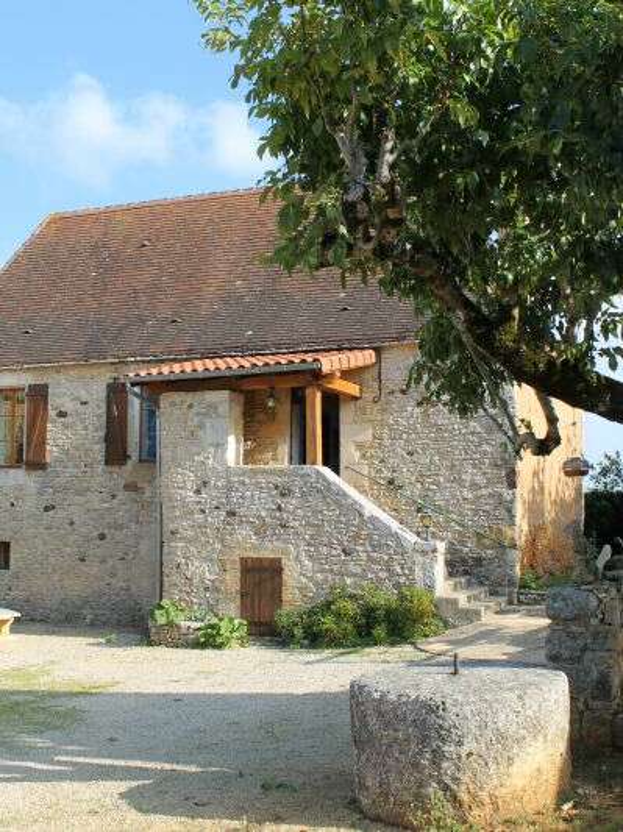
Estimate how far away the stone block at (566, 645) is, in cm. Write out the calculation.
Opposite edges: (544, 644), (586, 644)
Real size ≈ 28.7 cm
Apparent size = 586 - 544 = 42 px
Focal length ≈ 1030 px
Distance = focal length * real size / apparent size = 1030 * 28.7 / 42 = 703.8 cm
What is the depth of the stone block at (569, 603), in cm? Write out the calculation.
Opposite edges: (545, 604), (599, 603)
Real size ≈ 37.3 cm
Apparent size = sqrt((599 - 545)^2 + (604 - 603)^2) = 54 px
Distance = focal length * real size / apparent size = 1030 * 37.3 / 54 = 711.5 cm
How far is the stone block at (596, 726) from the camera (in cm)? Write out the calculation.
Opposite edges: (599, 707), (599, 750)
Real size ≈ 29.3 cm
Apparent size = 750 - 707 = 43 px
Distance = focal length * real size / apparent size = 1030 * 29.3 / 43 = 701.8 cm
